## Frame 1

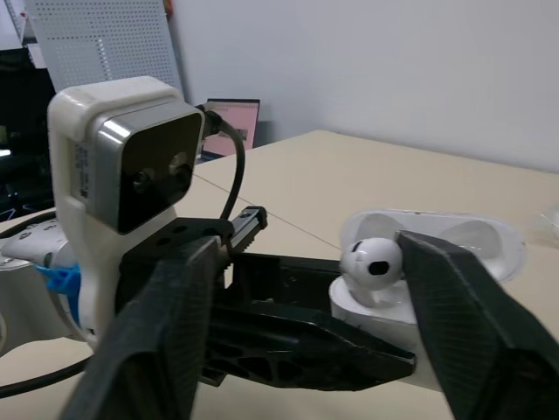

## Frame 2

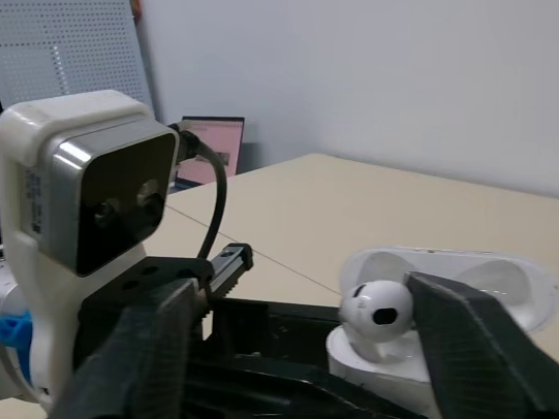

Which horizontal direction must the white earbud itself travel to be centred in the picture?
Left.
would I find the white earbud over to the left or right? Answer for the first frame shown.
Right.
